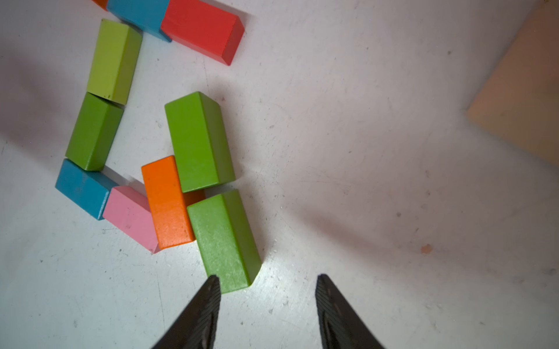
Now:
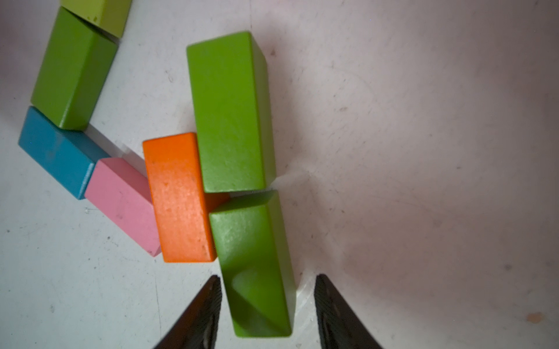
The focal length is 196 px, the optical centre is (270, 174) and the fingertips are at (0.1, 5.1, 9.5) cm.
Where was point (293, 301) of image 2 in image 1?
[255, 267]
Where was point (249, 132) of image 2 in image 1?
[205, 149]
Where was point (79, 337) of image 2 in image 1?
[98, 346]
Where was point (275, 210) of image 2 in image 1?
[234, 200]
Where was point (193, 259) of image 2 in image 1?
[179, 242]
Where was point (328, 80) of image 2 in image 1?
[259, 110]
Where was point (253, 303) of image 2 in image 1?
[222, 266]
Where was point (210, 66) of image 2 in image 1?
[179, 114]
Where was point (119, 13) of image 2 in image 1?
[124, 89]
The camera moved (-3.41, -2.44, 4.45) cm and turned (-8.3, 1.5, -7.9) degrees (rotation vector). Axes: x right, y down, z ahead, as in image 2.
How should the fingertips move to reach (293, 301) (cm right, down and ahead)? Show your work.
In image 1: (255, 267)
Lens distortion: small
With the camera's turn undone = (255, 267) rotated by (8.3, -1.5, 7.9) degrees = (241, 231)
Parallax in y = 231 − 301 = -70 px
Pixels from centre = 231 − 174 = 57 px
Depth = (focal length × move down − pixels from centre × move ahead) / parallax = (196 × (-2.44) − 57 × 4.45) / (-70) = (-478.24 − 253.65) / (-70) = -731.89 / (-70) = 10.5 cm
Right of the camera ≈ 1.3 cm
Down from the camera ≈ 6.4 cm
From the fingertips = (right, down, depth) − fingertips = (1.3, 6.4, 10.5) − (0.1, 5.1, 9.5) = (1.2, 1.3, 1.0) cm
Is that point where the fingertips would close? maybe
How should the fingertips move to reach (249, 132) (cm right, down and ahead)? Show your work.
In image 1: (205, 149)
Lens distortion: small
With the camera's turn undone = (205, 149) rotated by (8.3, -1.5, 7.9) degrees = (203, 110)
Parallax in x = 203 − 249 = -46 px
Pixels from centre = 203 − 270 = -67 px
Depth = (focal length × move right − pixels from centre × move ahead) / parallax = (196 × (-3.41) − (-67) × 4.45) / (-46) = (-668.36 − (-298.15)) / (-46) = -370.21 / (-46) = 8.0 cm
Right of the camera = (x − centre x) × depth / focal length = (249 − 270) × 8.0 / 196 = -0.9 cm
Down from the camera = (y − centre y) × depth / focal length = (132 − 174) × 8.0 / 196 = -1.7 cm
From the fingertips = (right, down, depth) − fingertips = (-0.9, -1.7, 8.0) − (0.1, 5.1, 9.5) = (-1.0, -6.8, -1.5) cm
Is that point where the fingertips would close? no
